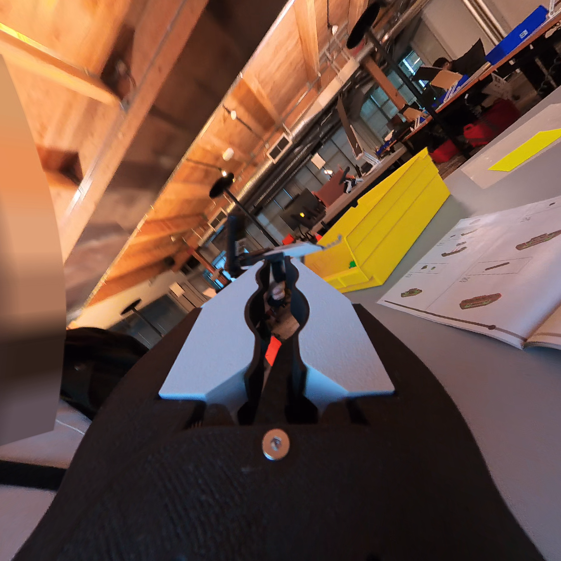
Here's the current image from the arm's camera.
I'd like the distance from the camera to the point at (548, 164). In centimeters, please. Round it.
Looks like 30cm.

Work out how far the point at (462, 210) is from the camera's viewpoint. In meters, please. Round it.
Around 0.37m.

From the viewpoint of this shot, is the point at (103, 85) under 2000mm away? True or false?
False

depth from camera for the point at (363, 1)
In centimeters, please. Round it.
Roughly 441cm from the viewpoint.

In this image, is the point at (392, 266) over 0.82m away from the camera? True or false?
False

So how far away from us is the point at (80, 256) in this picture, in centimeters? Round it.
The depth is 353cm.

